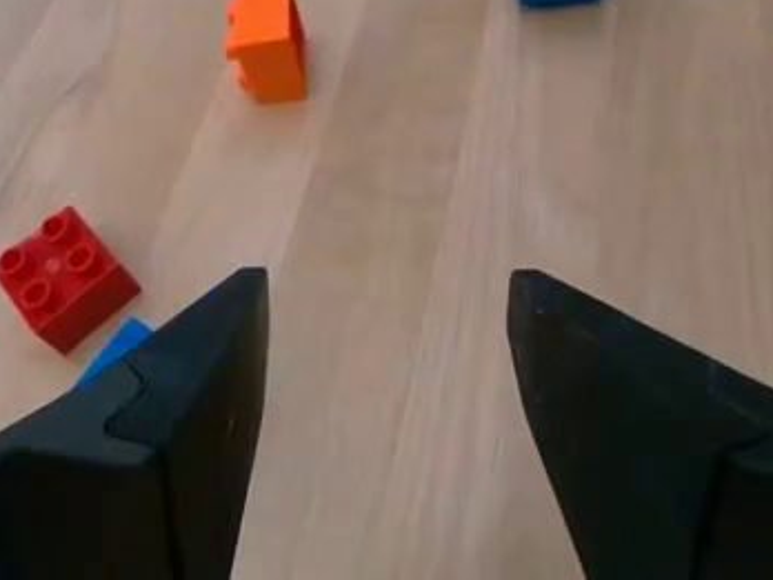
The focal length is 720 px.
With pixel x growing to the right, is the red block at (67,274)'s x-coordinate larger or smaller than the gripper's in the camera image?
A) larger B) smaller
B
Would pulling the orange block at (267,34) toward the red block at (67,274) mean dragging it to the right in the image?
A) no B) yes
A
Suppose the image is a map with north at the bottom. Is the orange block at (267,34) north of the red block at (67,274)?
A) yes B) no
B
